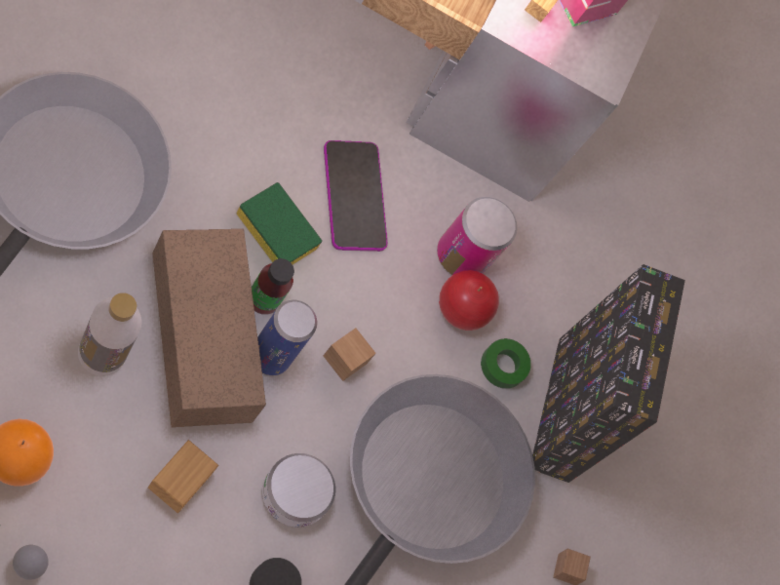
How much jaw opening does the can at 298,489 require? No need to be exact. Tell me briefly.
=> The can at 298,489 measures 0.1m across.
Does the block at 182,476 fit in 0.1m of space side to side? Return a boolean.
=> true
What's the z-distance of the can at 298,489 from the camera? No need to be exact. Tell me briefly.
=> From the lens, the can at 298,489 is about 2.1m away.
